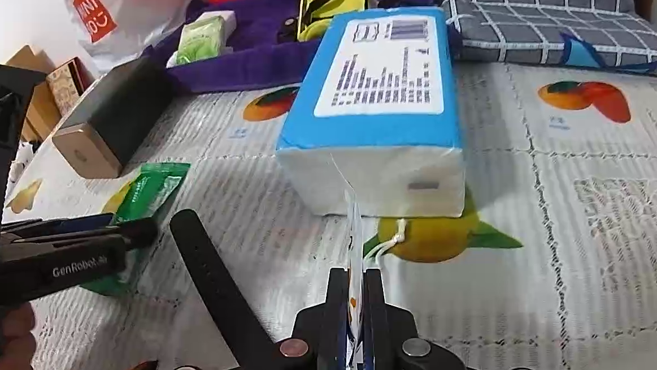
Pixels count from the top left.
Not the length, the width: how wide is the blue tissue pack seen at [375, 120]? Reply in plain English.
85 millimeters
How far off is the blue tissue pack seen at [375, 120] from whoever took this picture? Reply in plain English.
Approximately 158 millimeters.
